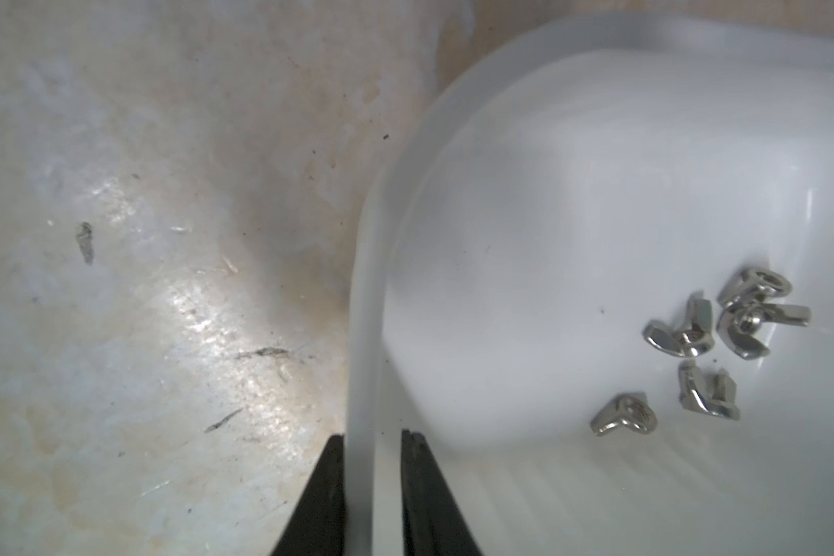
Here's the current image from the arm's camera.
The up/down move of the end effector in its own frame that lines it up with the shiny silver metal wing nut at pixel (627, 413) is 52 mm down.
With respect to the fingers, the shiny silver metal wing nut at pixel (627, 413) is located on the right.
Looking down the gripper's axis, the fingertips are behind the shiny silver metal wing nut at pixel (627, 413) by 54 mm.
